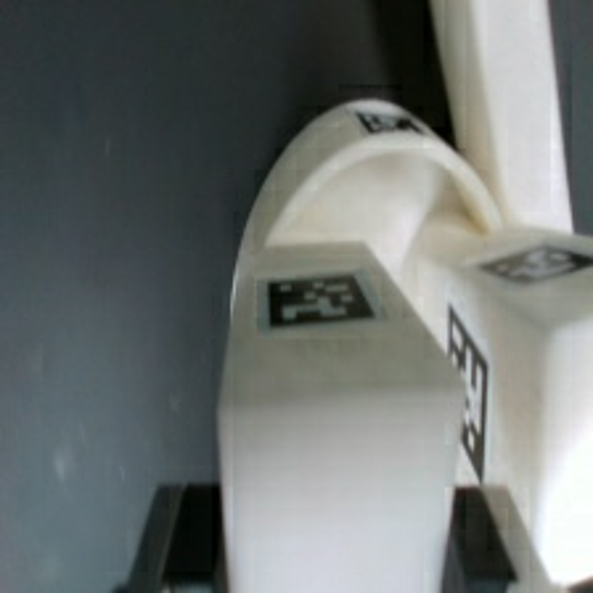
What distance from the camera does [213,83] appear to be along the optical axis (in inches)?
5.51

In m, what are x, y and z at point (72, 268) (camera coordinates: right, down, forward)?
(-0.080, -0.005, 0.148)

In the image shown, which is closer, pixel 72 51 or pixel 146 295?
pixel 72 51

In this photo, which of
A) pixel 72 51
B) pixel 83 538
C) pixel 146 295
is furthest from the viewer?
pixel 83 538

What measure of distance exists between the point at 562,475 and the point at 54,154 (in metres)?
0.154

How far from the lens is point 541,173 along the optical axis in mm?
130

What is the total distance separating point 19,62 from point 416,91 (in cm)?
13.1

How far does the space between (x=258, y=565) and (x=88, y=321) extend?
0.366 ft

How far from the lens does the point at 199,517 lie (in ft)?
0.253

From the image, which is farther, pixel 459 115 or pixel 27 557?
pixel 27 557

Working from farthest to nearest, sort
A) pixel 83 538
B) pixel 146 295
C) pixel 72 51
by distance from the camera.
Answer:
pixel 83 538 → pixel 146 295 → pixel 72 51

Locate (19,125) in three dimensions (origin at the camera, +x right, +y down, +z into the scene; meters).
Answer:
(-0.090, -0.030, 0.135)

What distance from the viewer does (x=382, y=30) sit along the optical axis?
14.4 centimetres

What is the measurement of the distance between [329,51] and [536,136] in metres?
0.066

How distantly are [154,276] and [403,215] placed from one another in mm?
89

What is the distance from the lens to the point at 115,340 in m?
0.157

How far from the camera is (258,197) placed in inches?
5.90

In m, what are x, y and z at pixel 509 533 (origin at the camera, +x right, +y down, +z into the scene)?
(0.037, 0.024, 0.075)

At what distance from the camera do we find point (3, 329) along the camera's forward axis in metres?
0.150

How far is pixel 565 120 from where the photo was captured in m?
0.161

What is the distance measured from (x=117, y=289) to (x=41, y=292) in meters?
0.026

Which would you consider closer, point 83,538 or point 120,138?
point 120,138

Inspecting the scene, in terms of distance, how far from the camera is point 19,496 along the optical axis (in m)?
0.167
